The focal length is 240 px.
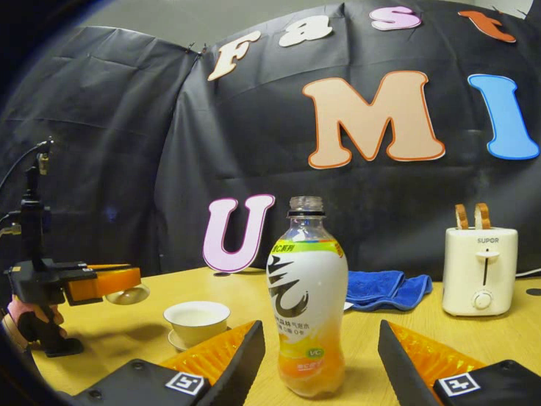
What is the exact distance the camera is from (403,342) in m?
0.090

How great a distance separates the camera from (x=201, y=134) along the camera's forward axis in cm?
102.7

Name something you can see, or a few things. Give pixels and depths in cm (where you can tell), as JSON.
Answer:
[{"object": "bottle", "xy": [307, 298], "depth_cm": 15.0}, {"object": "lid", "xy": [127, 294]}, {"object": "teacup", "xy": [196, 320]}]

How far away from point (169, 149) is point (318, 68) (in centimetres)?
90.7

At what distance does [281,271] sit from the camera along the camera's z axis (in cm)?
15.9

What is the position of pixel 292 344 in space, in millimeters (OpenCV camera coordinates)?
(11, 125, 155)

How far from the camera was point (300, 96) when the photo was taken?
730mm

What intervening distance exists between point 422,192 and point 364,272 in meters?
0.304

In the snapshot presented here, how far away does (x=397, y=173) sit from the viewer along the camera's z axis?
554 mm

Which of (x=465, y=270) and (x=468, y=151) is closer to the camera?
(x=465, y=270)

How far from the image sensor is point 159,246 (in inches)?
48.86

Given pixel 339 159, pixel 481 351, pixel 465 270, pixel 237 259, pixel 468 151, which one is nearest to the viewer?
pixel 481 351

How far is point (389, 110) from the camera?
21.91 inches

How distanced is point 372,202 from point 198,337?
0.552m

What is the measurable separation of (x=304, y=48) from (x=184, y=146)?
2.436 ft

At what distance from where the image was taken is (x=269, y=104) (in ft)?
2.663

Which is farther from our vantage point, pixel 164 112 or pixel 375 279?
pixel 164 112

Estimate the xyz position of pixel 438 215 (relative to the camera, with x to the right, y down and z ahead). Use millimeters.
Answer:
(422, 30, 490)
